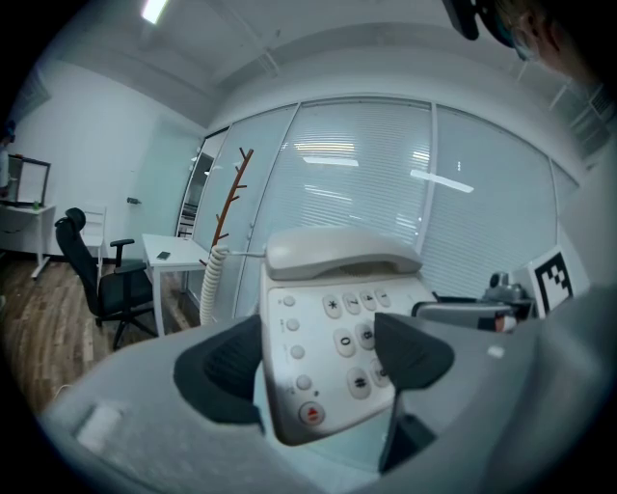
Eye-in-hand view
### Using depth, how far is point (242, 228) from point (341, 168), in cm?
90.9 centimeters

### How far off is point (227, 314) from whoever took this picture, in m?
1.215 meters

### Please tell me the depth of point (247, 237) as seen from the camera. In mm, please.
1133 millimeters

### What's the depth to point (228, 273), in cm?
121.5 centimeters

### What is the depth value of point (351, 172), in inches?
32.6 inches

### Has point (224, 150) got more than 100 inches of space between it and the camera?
no

